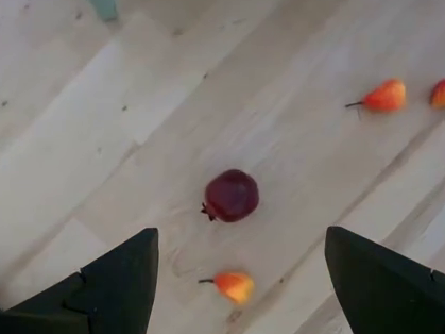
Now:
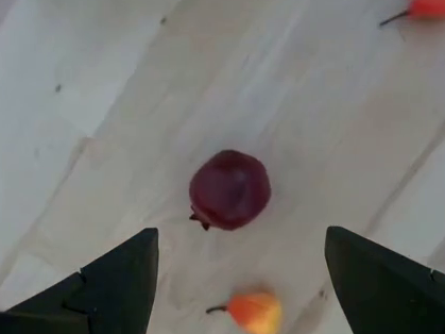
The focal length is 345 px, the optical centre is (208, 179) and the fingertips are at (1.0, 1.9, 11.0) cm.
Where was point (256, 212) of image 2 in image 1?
[247, 213]
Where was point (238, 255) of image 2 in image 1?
[228, 243]
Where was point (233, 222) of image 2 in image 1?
[230, 217]
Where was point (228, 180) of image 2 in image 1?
[233, 188]
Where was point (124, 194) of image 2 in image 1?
[156, 190]
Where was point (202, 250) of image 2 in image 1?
[203, 235]
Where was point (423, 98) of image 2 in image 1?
[367, 158]
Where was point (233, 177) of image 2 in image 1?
[237, 187]
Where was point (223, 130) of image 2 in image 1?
[233, 155]
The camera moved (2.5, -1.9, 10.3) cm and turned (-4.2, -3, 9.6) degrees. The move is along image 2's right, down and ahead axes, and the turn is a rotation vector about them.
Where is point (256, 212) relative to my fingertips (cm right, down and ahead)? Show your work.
Same point in image 1: (247, 213)
Lens distortion: small
With the camera's turn undone = (247, 213) rotated by (4.2, 3, -9.6) degrees = (268, 179)
Disparity in y = 179 - 212 = -33 px
Pixels from centre = 179 - 179 = 0 px
Depth = (focal length * move down - pixels from centre * move ahead) / disparity = (345 * (-1.9) - 0 * 10.3) / (-33) = (-655.5 - 0) / (-33) = -655.5 / (-33) = 19.9 cm
Right of the camera = (x - centre x) * depth / focal length = (256 - 208) * 19.9 / 345 = 2.8 cm
Down from the camera = (y - centre y) * depth / focal length = (212 - 179) * 19.9 / 345 = 1.9 cm
From the fingertips = (right, down, depth) - fingertips = (2.8, 1.9, 19.9) - (1.0, 1.9, 11.0) = (1.8, 0.0, 8.9) cm
Is that point where the fingertips would close? no
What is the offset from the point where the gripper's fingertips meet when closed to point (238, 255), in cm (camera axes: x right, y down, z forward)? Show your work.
Same point in image 1: (228, 243)
Lens distortion: small
With the camera's turn undone = (228, 243) rotated by (4.2, 3, -9.6) degrees = (254, 212)
Disparity in y = 212 - 255 = -43 px
Pixels from centre = 212 - 179 = 33 px
Depth = (focal length * move down - pixels from centre * move ahead) / disparity = (345 * (-1.9) - 33 * 10.3) / (-43) = (-655.5 - 339.9) / (-43) = -995.4 / (-43) = 23.1 cm
Right of the camera = (x - centre x) * depth / focal length = (238 - 208) * 23.1 / 345 = 2.0 cm
Down from the camera = (y - centre y) * depth / focal length = (255 - 179) * 23.1 / 345 = 5.1 cm
From the fingertips = (right, down, depth) - fingertips = (2.0, 5.1, 23.1) - (1.0, 1.9, 11.0) = (1.0, 3.2, 12.1) cm
Is that point where the fingertips would close? no
